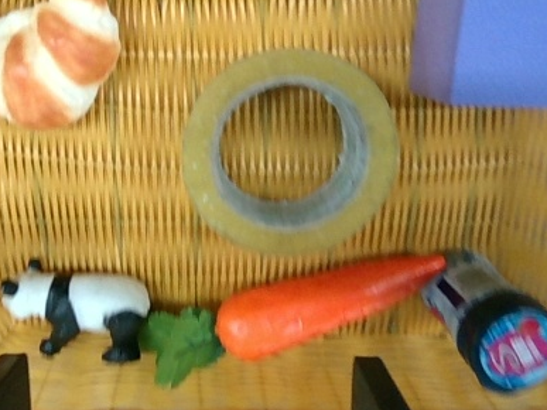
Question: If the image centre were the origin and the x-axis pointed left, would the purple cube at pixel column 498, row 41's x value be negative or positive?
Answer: negative

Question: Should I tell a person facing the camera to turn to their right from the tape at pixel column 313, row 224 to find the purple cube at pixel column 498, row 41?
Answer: no

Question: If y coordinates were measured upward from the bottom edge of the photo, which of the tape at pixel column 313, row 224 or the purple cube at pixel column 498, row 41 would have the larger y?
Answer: the purple cube

